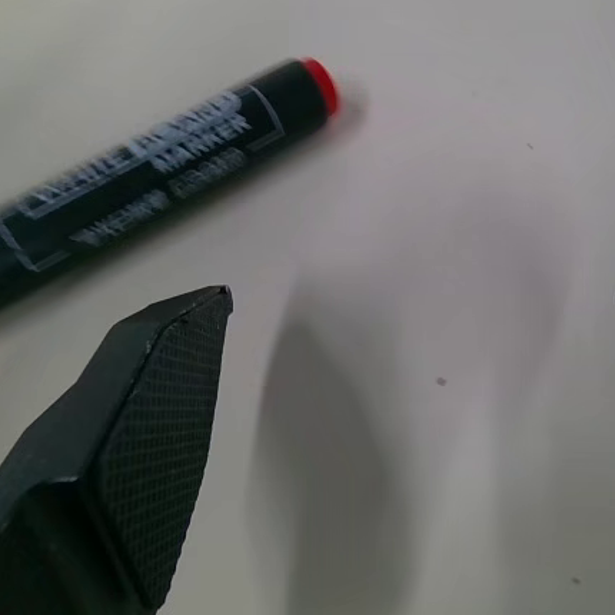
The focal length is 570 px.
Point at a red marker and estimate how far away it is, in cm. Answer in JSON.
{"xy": [125, 186], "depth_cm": 11.7}
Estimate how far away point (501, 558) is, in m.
0.098
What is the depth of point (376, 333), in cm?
11.7
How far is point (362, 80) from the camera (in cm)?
15.1
